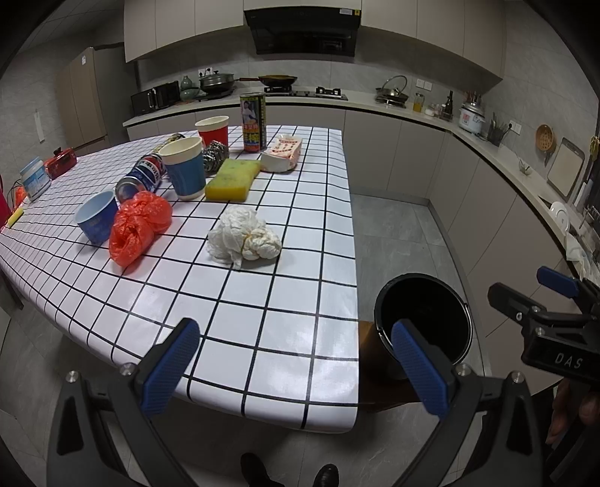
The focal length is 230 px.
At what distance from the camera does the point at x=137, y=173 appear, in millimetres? 285 mm.
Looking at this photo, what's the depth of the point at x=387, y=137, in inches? 58.1 in.
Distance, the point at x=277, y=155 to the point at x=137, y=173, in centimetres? 24.1 cm.
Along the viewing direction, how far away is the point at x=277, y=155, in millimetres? 376 mm.
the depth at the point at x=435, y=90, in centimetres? 144.3 cm.
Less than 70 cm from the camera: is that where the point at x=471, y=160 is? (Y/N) N.
